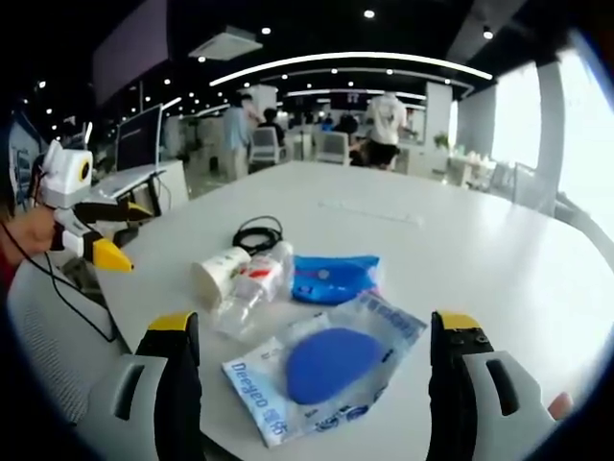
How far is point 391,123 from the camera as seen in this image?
2291mm

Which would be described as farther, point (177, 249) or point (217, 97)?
point (217, 97)

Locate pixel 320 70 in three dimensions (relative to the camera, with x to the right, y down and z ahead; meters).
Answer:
(0.259, -4.040, 4.154)

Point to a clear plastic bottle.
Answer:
[250, 287]

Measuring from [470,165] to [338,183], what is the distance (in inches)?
121.82

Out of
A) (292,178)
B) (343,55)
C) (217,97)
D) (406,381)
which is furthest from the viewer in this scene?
(217,97)

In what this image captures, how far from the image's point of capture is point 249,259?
0.302 m

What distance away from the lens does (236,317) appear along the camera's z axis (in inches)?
8.76

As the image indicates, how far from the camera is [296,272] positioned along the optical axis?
0.974 feet

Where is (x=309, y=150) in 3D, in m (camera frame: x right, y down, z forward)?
(-0.029, -1.457, 3.718)

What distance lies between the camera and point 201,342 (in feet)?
0.670

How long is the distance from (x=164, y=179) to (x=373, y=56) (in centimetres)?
433.2

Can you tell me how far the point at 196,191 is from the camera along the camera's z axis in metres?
3.120

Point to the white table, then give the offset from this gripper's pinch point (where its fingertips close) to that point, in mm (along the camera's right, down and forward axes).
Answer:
(460,240), offset (367, -20, 285)

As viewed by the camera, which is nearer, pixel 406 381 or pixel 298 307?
pixel 406 381

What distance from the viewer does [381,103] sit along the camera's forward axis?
2.201 meters

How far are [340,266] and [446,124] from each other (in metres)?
5.878

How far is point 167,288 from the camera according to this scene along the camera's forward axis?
280 mm

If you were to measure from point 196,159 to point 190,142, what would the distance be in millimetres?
610
